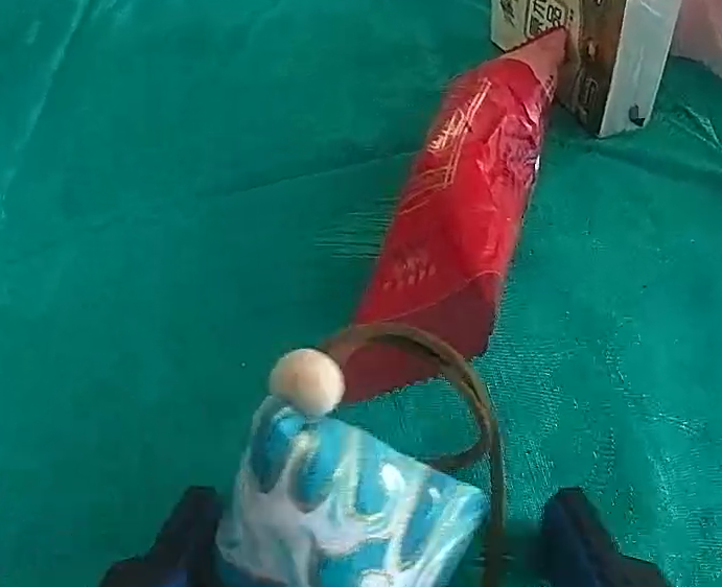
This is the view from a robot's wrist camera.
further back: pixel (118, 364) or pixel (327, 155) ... pixel (327, 155)
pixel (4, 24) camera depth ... 29cm
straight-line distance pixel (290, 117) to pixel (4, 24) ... 21cm
